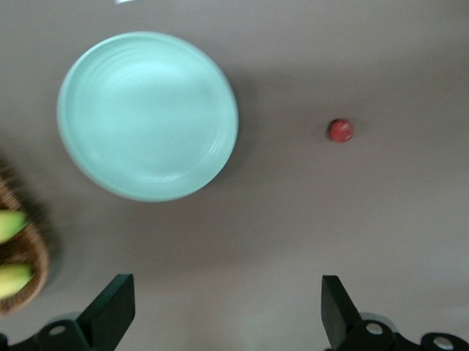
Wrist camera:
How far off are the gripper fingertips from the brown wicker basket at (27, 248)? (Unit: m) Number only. 0.377
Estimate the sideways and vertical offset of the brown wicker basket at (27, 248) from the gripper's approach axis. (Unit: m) 0.280 to the left, 0.072 down
